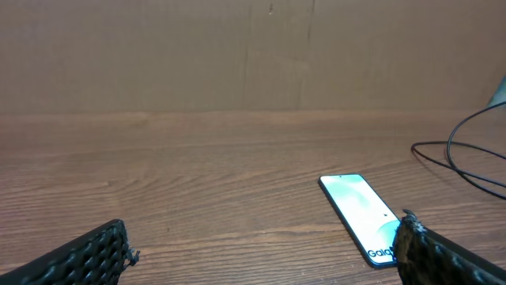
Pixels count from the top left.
Lateral shift needed to align the end effector with the phone?
0.151 m to the right
How much more forward travel do the fingers need to be level with the phone?
0.184 m
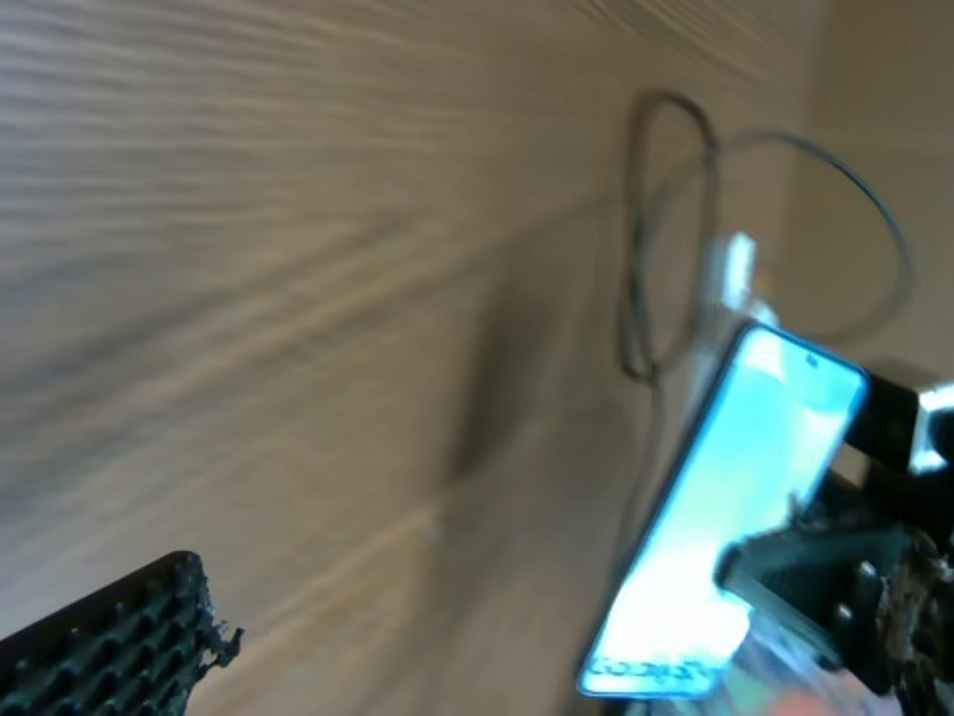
Lateral shift needed to align the end effector with the phone?
0.104 m to the right
How much more forward travel do the fingers need to be level with the phone?
0.155 m
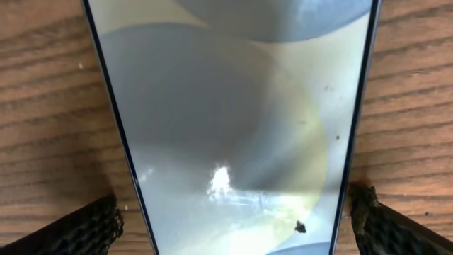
Lateral shift needed to align the end effector with the phone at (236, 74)?
0.004 m to the right
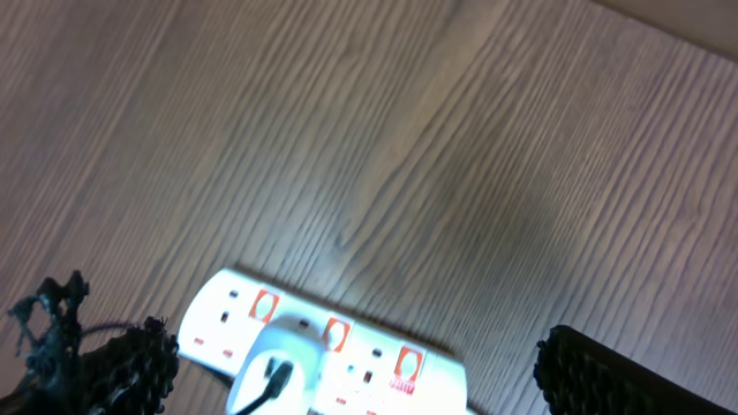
Lateral shift needed to align the end effector with the power strip?
0.014 m to the right
